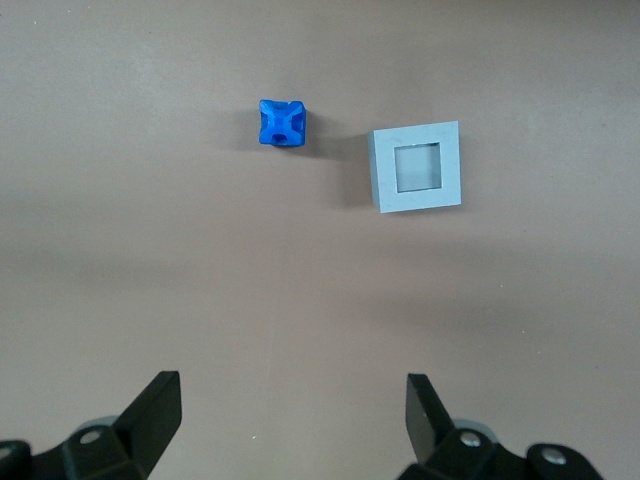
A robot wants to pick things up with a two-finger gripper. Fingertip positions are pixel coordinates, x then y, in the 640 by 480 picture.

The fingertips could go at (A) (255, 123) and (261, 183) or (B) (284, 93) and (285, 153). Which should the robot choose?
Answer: B

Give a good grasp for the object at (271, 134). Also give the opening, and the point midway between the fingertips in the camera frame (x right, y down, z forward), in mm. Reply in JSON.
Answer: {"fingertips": [[254, 124], [314, 125]], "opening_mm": 68, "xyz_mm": [-45, -131, 435]}

